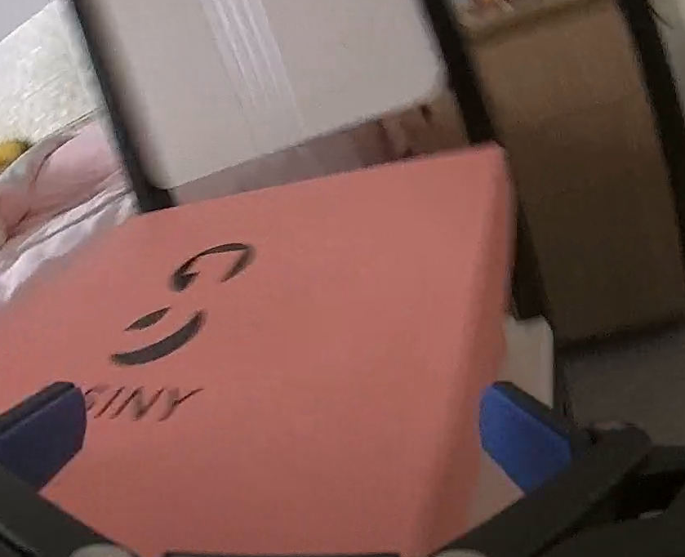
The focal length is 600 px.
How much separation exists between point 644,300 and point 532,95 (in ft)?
1.280

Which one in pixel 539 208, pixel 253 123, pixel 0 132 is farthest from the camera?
pixel 0 132

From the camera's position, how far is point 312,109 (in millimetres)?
460

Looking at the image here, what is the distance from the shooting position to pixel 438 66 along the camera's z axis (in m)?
0.410

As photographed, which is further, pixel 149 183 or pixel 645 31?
pixel 149 183

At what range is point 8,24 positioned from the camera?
58.86 inches

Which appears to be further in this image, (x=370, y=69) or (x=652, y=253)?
(x=652, y=253)

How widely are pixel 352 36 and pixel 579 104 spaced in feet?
1.675

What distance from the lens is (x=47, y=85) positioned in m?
1.426

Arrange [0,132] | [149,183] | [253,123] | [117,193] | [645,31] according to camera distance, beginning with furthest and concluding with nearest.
[0,132]
[117,193]
[149,183]
[253,123]
[645,31]

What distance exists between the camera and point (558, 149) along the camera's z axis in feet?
2.763

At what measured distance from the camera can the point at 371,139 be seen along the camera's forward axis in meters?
1.055

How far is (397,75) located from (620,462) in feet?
1.269

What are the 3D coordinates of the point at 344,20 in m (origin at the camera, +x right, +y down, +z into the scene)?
(0.005, -0.189, 0.421)

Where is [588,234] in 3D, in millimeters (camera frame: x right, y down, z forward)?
(384, -63, 894)

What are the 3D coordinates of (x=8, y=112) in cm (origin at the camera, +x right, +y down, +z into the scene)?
(-95.2, -47.2, 151.5)

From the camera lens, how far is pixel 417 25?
0.404m

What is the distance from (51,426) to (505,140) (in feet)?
2.751

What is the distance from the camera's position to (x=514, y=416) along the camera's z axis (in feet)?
0.367

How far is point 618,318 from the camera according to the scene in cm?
95.5

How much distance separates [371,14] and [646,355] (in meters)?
0.774

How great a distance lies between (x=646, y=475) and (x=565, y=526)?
2.1 centimetres

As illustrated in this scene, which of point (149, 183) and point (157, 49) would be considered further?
point (149, 183)
